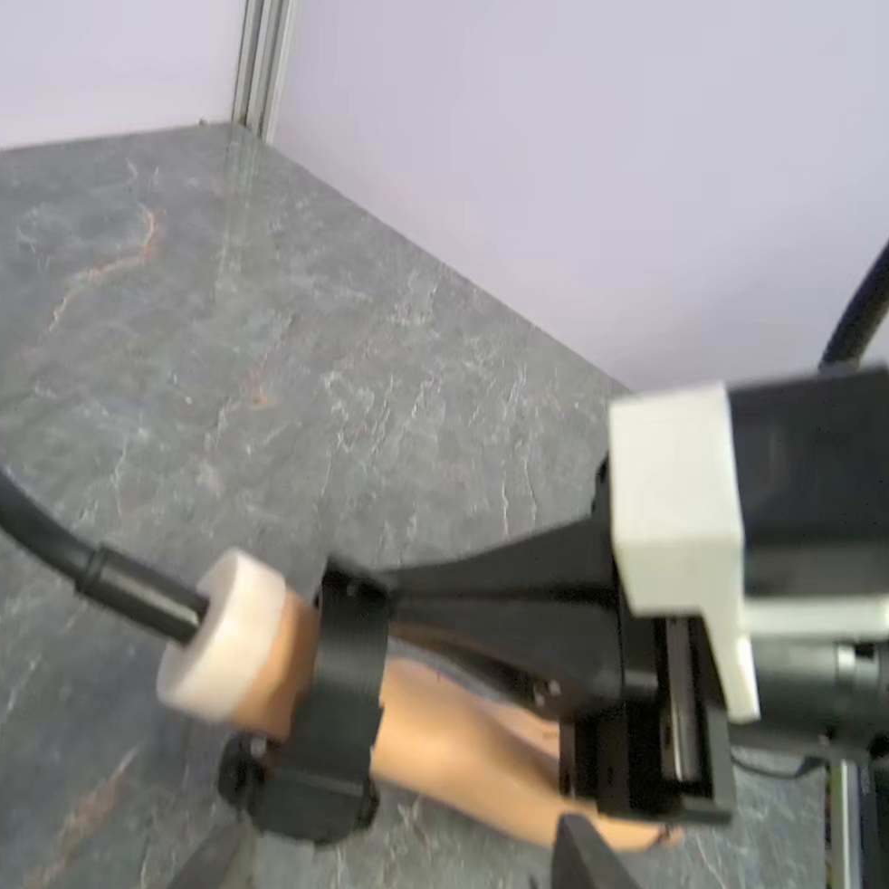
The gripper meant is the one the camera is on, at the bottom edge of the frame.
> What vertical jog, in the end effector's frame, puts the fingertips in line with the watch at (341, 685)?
25 mm down
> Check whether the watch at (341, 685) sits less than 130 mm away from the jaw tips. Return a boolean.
True
